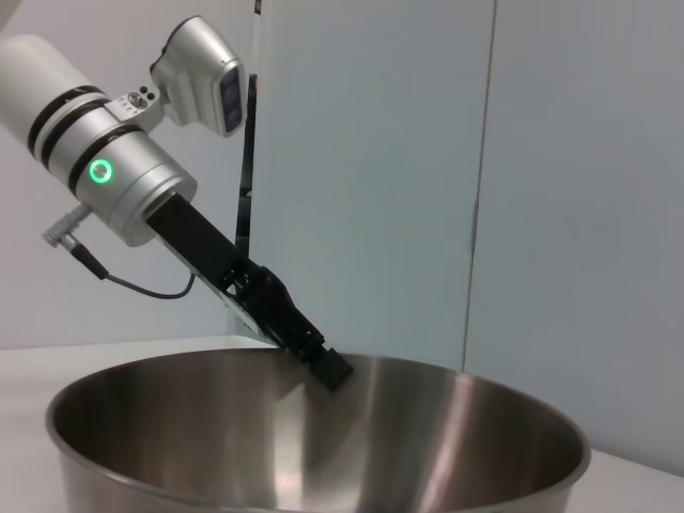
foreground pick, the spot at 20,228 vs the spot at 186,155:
spot at 20,228
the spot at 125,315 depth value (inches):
32.5
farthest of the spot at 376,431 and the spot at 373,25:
spot at 373,25
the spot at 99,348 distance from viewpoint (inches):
30.6
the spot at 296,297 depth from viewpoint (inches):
33.3
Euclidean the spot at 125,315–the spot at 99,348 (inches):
2.4
